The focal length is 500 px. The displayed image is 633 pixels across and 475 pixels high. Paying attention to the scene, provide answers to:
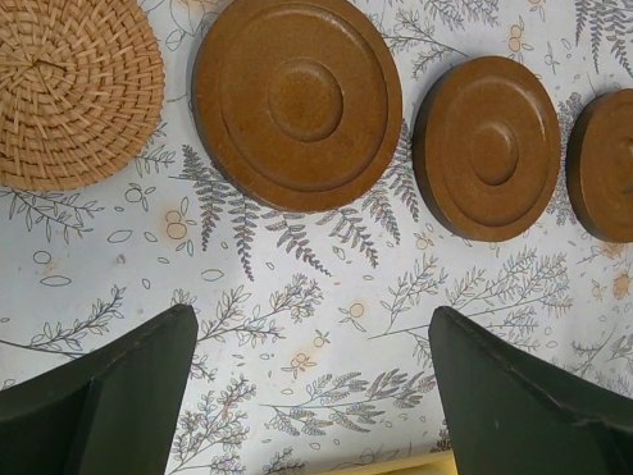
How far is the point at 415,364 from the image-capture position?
0.959ft

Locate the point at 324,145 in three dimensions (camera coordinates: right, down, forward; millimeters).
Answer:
(4, -46, 250)

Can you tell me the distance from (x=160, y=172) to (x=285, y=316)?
93 mm

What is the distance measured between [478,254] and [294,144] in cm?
14.1

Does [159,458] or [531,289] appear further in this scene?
[531,289]

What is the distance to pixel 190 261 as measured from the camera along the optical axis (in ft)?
0.764

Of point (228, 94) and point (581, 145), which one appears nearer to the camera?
point (228, 94)

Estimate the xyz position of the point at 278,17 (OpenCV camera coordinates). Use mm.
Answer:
(-18, -103, 235)

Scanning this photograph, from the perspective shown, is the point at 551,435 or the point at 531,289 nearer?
the point at 551,435

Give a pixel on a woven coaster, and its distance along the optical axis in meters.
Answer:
[32, 62], 0.197 meters

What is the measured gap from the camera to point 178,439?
234mm

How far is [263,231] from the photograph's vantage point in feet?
0.811

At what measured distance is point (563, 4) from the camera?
329mm

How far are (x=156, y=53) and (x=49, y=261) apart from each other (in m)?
0.099

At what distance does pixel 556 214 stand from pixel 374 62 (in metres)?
0.173

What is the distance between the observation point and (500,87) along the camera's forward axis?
0.295 m

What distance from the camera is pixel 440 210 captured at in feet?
0.923

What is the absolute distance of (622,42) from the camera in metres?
0.357
